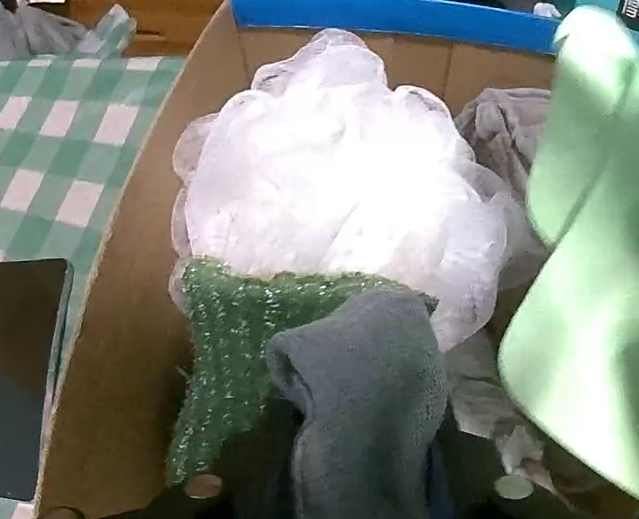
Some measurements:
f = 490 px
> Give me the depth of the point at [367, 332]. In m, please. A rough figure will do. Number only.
0.10
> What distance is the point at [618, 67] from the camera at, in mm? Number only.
93
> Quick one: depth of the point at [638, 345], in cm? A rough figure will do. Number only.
10
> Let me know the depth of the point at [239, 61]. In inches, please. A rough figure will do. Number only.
11
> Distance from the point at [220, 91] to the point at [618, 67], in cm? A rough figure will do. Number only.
21
